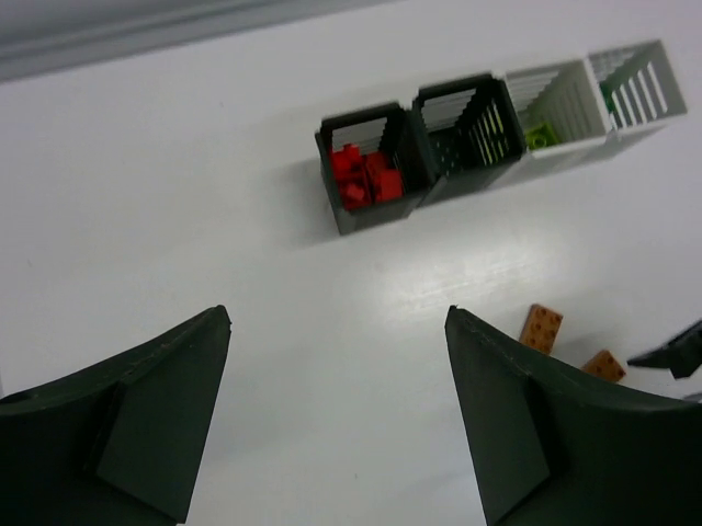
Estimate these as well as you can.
**Question:** Should the camera pan left to bring the orange brick at pixel (542,326) to the centre of the shot?
**Answer:** no

**Question:** If I nudge the orange brick at pixel (542,326) horizontally to decrease its separation from the gripper, does it move right or left?
**Answer:** left

**Question:** Could the gripper sweep through the whole right half of the photo and hit the part of the white bin at pixel (556,93)?
**Answer:** yes

